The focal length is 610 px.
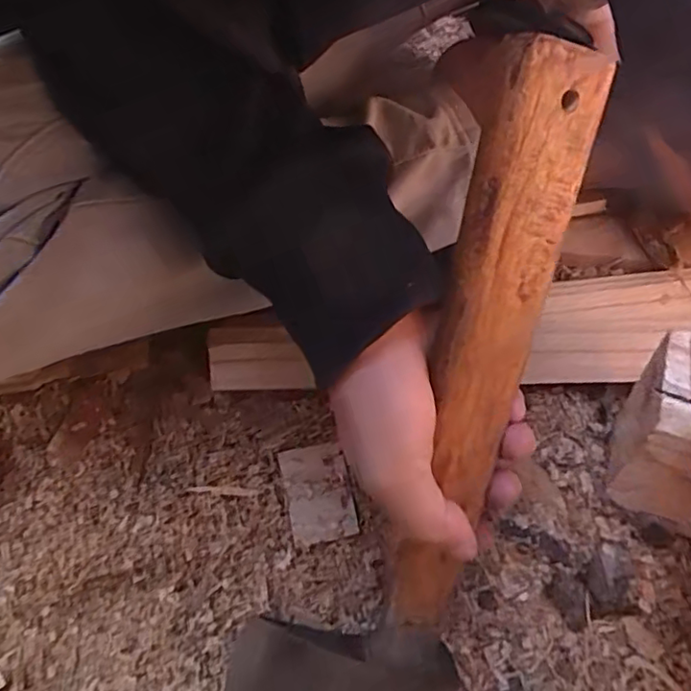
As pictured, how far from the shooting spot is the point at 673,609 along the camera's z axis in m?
0.361

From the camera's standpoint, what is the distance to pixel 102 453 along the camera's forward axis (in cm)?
38.6

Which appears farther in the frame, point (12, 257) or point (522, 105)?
point (12, 257)

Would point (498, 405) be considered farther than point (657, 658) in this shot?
No

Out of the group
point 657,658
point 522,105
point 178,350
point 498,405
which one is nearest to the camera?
point 522,105

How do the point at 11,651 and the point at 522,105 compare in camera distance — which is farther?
the point at 11,651

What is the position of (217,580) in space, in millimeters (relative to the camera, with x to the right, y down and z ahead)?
(-69, 122, 351)

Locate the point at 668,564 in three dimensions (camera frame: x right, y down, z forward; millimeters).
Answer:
(185, 121, 368)

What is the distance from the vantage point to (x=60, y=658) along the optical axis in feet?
1.169

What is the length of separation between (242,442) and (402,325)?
0.171 meters

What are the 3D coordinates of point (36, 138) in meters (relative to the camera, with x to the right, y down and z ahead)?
(-0.145, -0.099, 0.279)

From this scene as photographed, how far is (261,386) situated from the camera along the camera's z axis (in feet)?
1.251

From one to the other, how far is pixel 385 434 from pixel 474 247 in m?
0.080

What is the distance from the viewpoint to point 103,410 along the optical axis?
395 mm

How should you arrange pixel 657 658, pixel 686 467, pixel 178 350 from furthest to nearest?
pixel 178 350 > pixel 657 658 > pixel 686 467

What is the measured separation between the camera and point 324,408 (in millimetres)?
394

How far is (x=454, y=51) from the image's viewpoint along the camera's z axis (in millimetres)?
423

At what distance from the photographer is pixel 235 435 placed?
0.386m

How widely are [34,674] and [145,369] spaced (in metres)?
0.170

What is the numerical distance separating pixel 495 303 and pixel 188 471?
0.220m

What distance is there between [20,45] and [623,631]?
43.8 cm

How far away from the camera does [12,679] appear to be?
347mm
